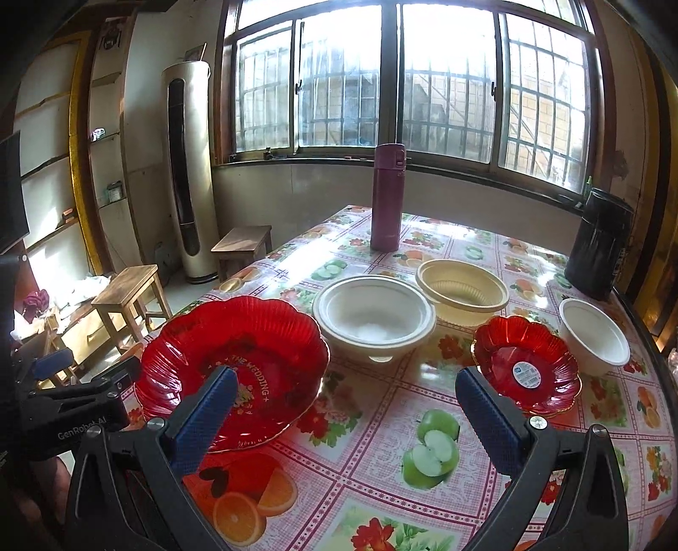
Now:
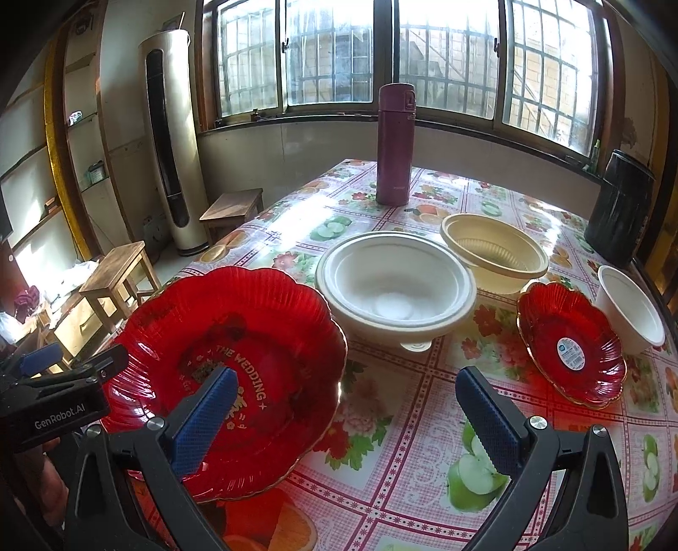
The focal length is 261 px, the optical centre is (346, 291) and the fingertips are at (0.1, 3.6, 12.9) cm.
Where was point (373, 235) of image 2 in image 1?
[360, 278]
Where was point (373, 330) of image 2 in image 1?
[352, 347]
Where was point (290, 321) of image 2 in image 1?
[290, 339]
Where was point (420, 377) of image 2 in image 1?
[387, 386]
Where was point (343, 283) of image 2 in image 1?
[333, 314]
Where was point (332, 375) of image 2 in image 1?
[317, 375]
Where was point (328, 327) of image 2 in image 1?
[318, 345]
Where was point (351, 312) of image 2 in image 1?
[336, 334]
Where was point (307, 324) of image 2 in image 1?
[302, 342]
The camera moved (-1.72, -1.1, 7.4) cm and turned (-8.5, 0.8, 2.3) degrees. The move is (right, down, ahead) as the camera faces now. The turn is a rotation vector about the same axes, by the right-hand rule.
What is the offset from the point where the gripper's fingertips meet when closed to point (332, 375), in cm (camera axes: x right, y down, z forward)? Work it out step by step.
In image 1: (317, 375)
Lens distortion: small
Corrected for the turn = (317, 375) rotated by (8.5, -0.8, -2.3) degrees = (317, 335)
Shift in y = 335 − 375 = -40 px
Pixels from centre = 335 − 291 = 44 px
Depth = (focal length × move down − pixels from centre × move ahead) / shift = (261 × (-1.1) − 44 × 7.4) / (-40) = (-287.1 − 325.6) / (-40) = -612.7 / (-40) = 15.3 cm
Right of the camera ≈ -0.8 cm
Down from the camera ≈ 5.1 cm
From the fingertips = (right, down, depth) − fingertips = (-0.8, 5.1, 15.3) − (0.1, 3.6, 12.9) = (-0.9, 1.5, 2.4) cm
Between the fingers? no
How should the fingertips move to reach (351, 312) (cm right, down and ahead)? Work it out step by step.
In image 1: (336, 334)
Lens distortion: small
Corrected for the turn = (336, 334) rotated by (8.5, -0.8, -2.3) degrees = (333, 295)
Shift in x = 333 − 351 = -18 px
Pixels from centre = 333 − 346 = -13 px
Depth = (focal length × move right − pixels from centre × move ahead) / shift = (261 × (-1.72) − (-13) × 7.4) / (-18) = (-448.92 − (-96.2)) / (-18) = -352.72 / (-18) = 19.6 cm
Right of the camera = (x − centre x) × depth / focal length = (351 − 346) × 19.6 / 261 = 0.4 cm
Down from the camera = (y − centre y) × depth / focal length = (312 − 291) × 19.6 / 261 = 1.6 cm
From the fingertips = (right, down, depth) − fingertips = (0.4, 1.6, 19.6) − (0.1, 3.6, 12.9) = (0.3, -2.0, 6.7) cm
Between the fingers? no
